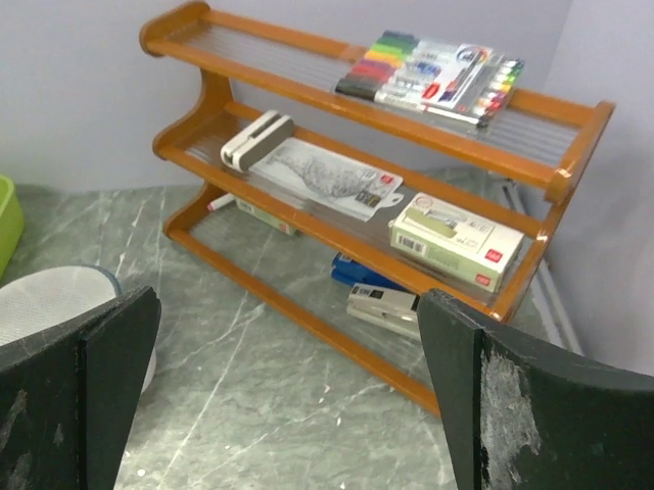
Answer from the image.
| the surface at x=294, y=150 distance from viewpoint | 578 mm. |
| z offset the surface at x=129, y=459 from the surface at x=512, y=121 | 119 mm. |
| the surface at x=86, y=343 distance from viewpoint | 98 mm. |
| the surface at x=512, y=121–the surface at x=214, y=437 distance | 447 mm. |
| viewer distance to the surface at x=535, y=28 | 598 mm. |
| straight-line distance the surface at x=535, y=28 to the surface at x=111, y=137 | 660 mm. |
